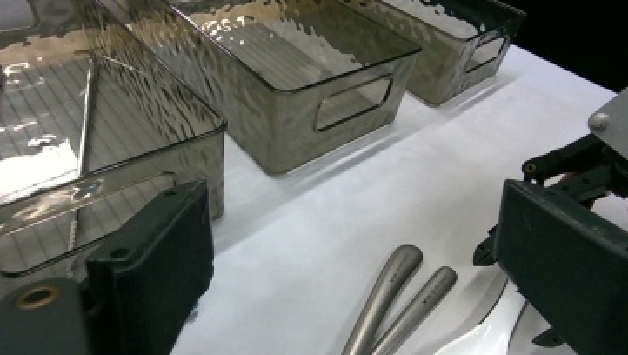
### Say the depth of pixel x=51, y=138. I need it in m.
Pixel x=51, y=138 lies at roughly 0.284 m from the camera.

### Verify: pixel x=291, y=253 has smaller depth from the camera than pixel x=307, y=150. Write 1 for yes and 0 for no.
1

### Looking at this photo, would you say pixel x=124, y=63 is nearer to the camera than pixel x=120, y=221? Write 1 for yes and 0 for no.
0

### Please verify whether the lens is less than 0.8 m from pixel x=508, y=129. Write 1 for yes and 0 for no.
1

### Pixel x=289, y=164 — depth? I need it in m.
Relative to the camera, pixel x=289, y=164 sits at a depth of 0.290 m.

